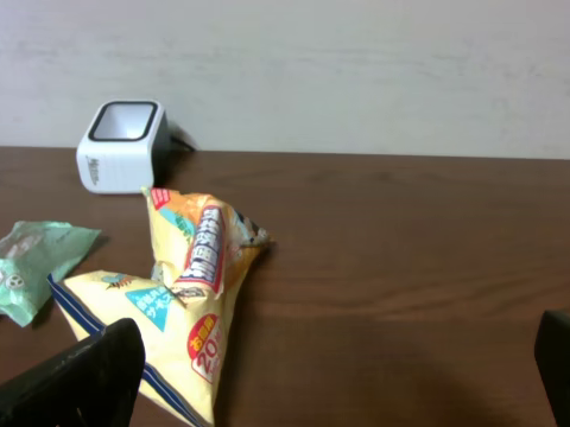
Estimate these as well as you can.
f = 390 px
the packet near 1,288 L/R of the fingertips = Left
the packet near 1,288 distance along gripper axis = 0.164 metres
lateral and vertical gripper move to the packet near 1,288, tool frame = Left 0.251 metres, down 0.102 metres
